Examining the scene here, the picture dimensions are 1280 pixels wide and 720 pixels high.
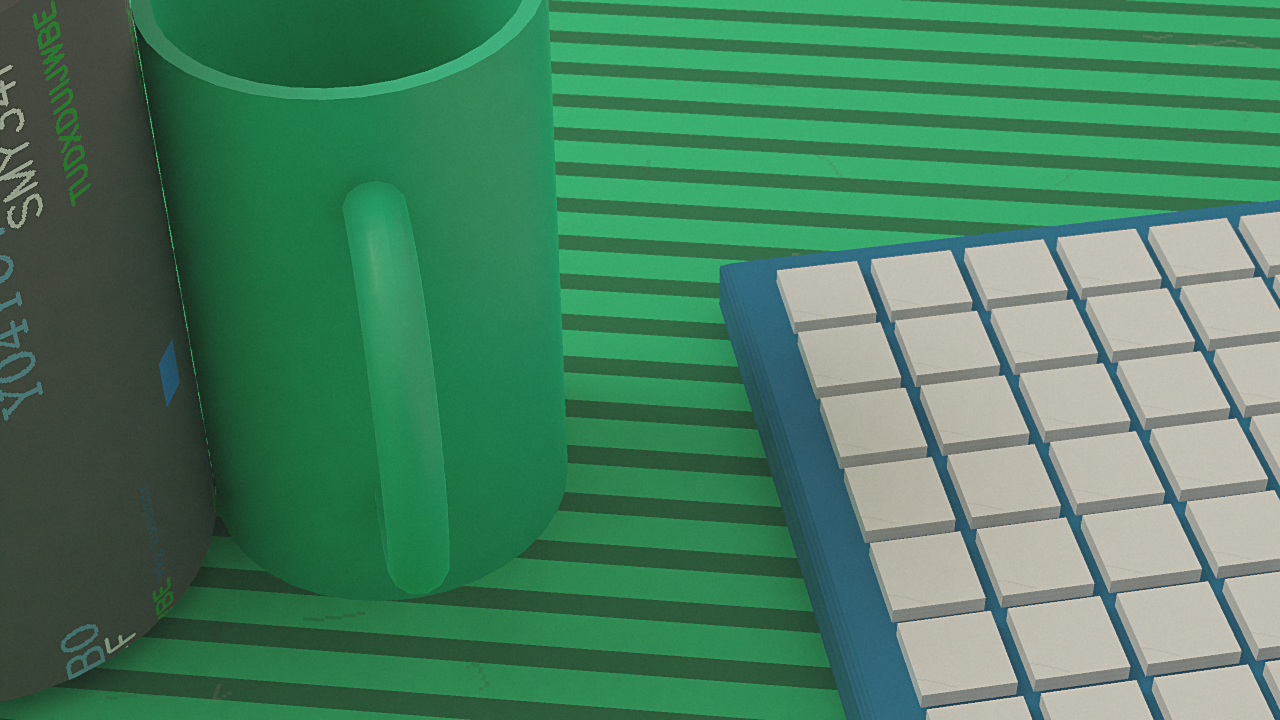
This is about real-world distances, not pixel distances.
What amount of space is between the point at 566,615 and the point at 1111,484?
3.90 inches

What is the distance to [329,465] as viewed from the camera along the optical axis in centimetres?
40.8

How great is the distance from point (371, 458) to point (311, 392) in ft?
0.055

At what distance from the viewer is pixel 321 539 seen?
16.56 inches

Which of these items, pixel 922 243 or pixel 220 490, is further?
pixel 922 243

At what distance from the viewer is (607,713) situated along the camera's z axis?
40.9 centimetres

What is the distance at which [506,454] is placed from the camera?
16.51 inches

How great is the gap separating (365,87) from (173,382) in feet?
0.235

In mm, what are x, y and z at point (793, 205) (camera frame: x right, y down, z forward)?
(33, -33, 515)

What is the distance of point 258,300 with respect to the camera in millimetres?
388

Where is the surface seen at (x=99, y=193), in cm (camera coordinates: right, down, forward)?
(-8.2, -2.5, 36.3)

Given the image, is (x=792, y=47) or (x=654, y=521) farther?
(x=792, y=47)

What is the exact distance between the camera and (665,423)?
0.464m

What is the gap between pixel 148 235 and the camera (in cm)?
38.3

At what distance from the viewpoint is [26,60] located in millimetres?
338

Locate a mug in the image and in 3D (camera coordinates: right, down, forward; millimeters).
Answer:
[291,288], at (-55, -11, 383)

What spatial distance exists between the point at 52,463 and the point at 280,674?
0.200ft

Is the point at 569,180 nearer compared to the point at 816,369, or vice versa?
the point at 816,369
